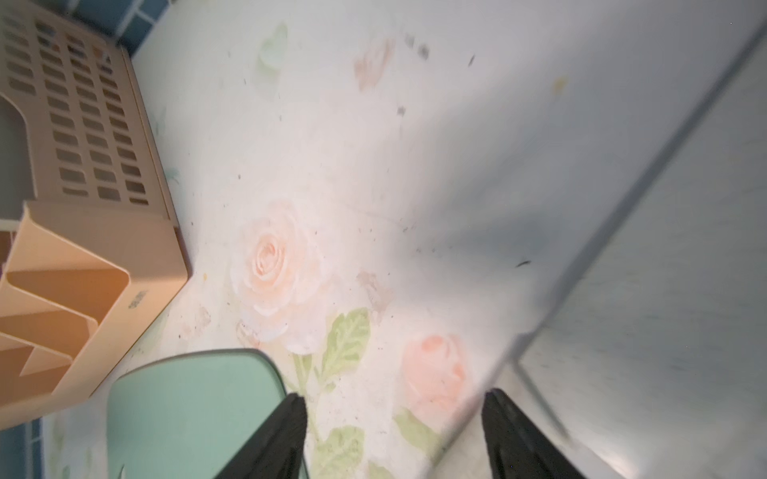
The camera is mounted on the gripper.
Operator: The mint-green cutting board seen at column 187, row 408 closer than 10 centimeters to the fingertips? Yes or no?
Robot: no
